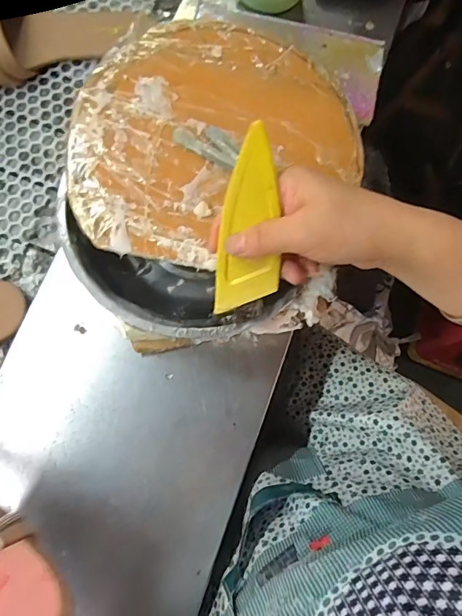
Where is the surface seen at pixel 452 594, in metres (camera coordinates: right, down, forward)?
(0.107, 0.138, 0.210)

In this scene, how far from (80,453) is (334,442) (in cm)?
26.2

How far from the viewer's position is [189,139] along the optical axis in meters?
0.375

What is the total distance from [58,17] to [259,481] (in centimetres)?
56.9

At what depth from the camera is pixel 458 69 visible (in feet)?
4.134

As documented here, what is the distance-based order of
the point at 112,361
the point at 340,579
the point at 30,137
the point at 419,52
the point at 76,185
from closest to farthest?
the point at 340,579, the point at 76,185, the point at 112,361, the point at 30,137, the point at 419,52

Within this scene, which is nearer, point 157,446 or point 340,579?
point 340,579

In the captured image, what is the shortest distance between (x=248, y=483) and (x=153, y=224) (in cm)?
25.6

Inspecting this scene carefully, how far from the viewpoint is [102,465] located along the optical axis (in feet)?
1.246

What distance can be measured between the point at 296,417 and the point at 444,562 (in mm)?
282

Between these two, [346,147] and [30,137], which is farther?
[30,137]

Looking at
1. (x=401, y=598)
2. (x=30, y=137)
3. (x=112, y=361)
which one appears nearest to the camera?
(x=401, y=598)

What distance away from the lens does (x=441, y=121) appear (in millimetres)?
1175

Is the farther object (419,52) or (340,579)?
(419,52)

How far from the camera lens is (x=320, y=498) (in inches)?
15.24

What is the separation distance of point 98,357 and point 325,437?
261mm

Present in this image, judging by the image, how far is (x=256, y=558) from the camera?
0.378m

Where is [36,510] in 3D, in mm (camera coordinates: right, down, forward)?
(-168, 174, 376)

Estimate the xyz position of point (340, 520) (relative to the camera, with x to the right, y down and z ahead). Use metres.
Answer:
(0.091, 0.177, 0.362)

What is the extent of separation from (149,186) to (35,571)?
0.946ft

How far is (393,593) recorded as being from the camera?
22.2 centimetres

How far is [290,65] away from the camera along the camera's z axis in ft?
1.291

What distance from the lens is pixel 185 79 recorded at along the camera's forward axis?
389 mm
